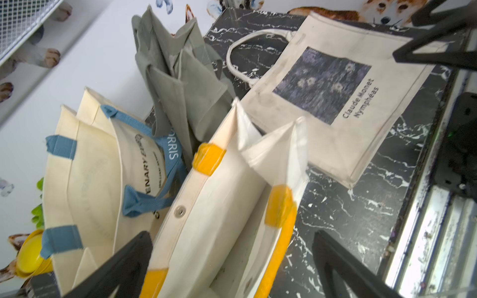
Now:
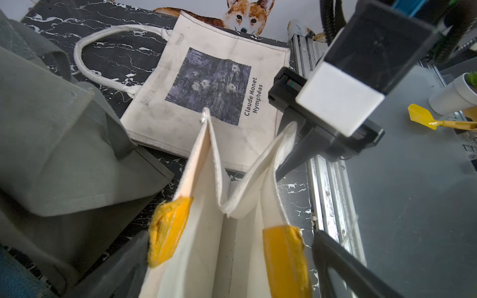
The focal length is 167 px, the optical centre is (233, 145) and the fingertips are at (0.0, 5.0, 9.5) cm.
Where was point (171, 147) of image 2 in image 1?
[265, 128]
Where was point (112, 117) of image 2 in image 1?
[233, 99]
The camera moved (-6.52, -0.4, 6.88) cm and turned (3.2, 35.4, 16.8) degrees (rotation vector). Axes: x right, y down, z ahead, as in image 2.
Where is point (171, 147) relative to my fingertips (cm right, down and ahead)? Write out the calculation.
Same point in image 1: (265, 128)
Lens distortion: small
With the camera's turn undone = (265, 128) rotated by (-3.2, -35.4, -16.8) degrees = (153, 144)
Disparity in x = 153 − 171 = -18 px
Pixels from centre = 153 − 233 = -80 px
Depth = (focal length × move right − pixels from centre × move ahead) ÷ disparity = (167 × (-6.52) − (-80) × 6.88) ÷ (-18) = (-1088.84 − (-550.4)) ÷ (-18) = -538.44 ÷ (-18) = 29.9 cm
Right of the camera = (x − centre x) × depth ÷ focal length = (171 − 233) × 29.9 ÷ 167 = -11.1 cm
Down from the camera = (y − centre y) × depth ÷ focal length = (147 − 145) × 29.9 ÷ 167 = 0.4 cm
From the fingertips = (right, down, depth) − fingertips = (-11.1, 0.4, 29.9) − (0.0, 5.0, 9.5) = (-11.1, -4.6, 20.4) cm
Between the fingers? no
